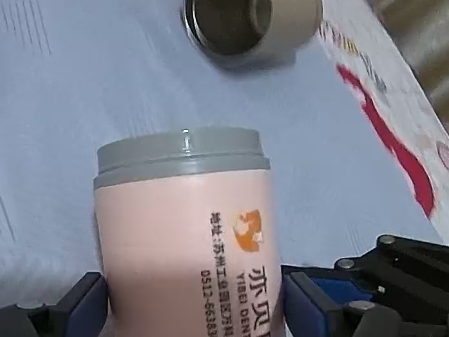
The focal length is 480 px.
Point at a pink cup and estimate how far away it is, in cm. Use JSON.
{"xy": [183, 204], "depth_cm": 13.7}
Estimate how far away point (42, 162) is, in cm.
21.1
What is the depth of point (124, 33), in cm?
29.6
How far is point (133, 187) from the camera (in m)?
0.141
